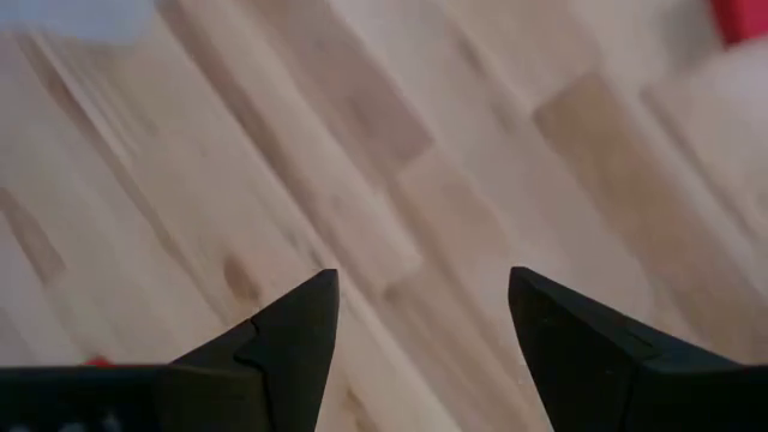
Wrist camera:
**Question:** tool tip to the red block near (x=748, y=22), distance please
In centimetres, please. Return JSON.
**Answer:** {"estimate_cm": 17.4}

